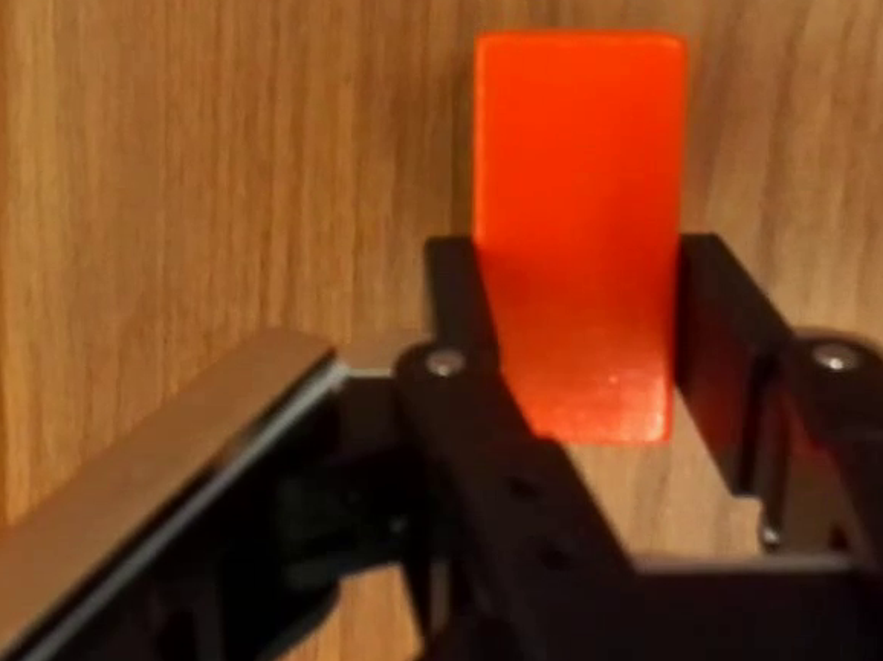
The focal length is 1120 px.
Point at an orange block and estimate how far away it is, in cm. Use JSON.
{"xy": [579, 90], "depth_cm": 16.3}
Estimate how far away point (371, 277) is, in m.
0.24
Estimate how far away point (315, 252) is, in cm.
24.4
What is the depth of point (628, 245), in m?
0.17
